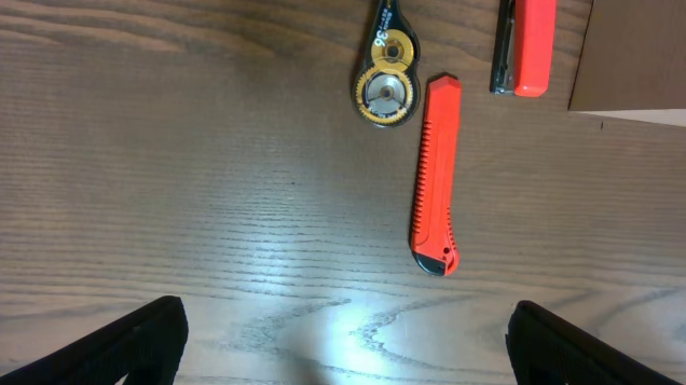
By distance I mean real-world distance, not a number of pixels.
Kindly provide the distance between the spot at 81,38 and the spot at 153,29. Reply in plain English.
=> The Euclidean distance from the spot at 81,38 to the spot at 153,29 measures 4.6 cm.
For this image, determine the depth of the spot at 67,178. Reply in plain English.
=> The estimated depth of the spot at 67,178 from the camera is 24.2 cm.
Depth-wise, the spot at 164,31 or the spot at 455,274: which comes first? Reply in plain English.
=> Looking at the spot at 164,31 and the spot at 455,274, what sits nearer the lens is the spot at 164,31.
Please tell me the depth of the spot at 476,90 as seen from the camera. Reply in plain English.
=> The depth at the spot at 476,90 is 25.9 cm.
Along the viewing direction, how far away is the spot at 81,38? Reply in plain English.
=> The spot at 81,38 sits 22.6 cm from the camera.
